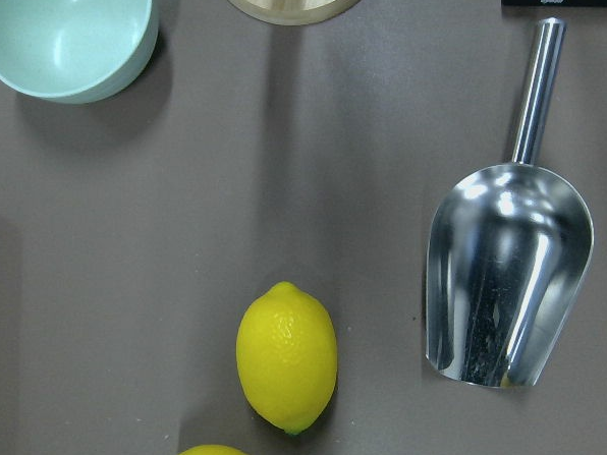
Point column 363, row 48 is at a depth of 36.4 cm.
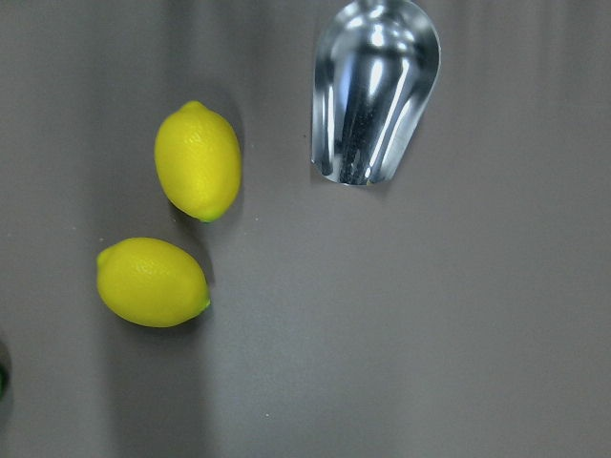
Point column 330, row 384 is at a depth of 41.0 cm.
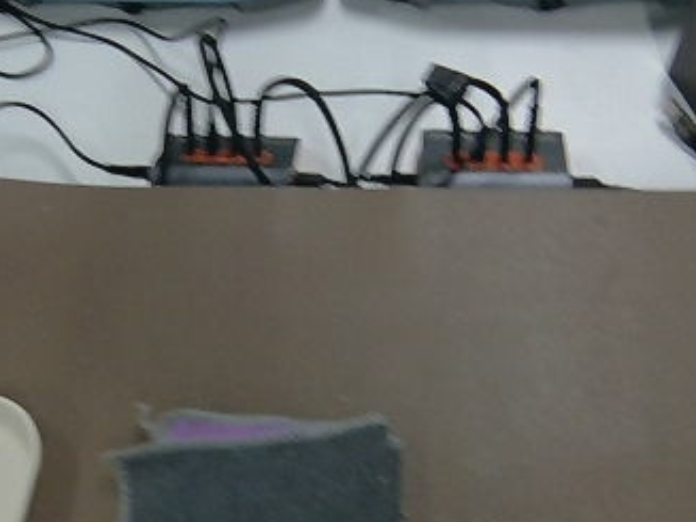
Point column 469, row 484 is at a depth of 44.6 cm.
